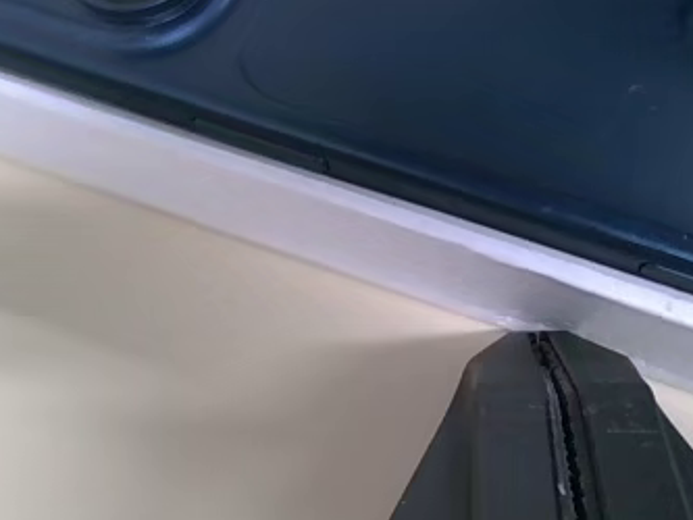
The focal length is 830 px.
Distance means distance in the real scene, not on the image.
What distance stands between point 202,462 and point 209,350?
1.4cm

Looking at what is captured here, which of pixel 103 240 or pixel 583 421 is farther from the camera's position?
pixel 103 240

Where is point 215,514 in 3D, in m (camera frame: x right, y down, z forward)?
(-0.015, 0.029, 0.094)

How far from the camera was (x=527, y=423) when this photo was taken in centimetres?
7.1

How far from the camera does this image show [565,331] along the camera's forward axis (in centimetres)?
9.3

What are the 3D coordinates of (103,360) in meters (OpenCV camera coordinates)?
(-0.030, 0.013, 0.106)

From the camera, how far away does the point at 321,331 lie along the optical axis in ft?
0.34

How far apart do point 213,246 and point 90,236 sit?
1.6 centimetres

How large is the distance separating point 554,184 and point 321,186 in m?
0.03

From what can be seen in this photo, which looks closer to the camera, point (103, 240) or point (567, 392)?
point (567, 392)

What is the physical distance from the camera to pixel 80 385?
0.343 ft

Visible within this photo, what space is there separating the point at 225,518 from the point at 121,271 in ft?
0.12

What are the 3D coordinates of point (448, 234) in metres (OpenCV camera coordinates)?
(0.011, -0.003, 0.090)

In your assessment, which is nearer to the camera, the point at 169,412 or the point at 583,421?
the point at 583,421

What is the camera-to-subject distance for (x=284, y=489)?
0.10m

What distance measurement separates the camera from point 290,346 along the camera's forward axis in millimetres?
104

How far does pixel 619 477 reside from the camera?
63 millimetres

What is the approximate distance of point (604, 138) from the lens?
8.9 cm

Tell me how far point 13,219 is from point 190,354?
3.2 cm

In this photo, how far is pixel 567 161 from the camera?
88mm
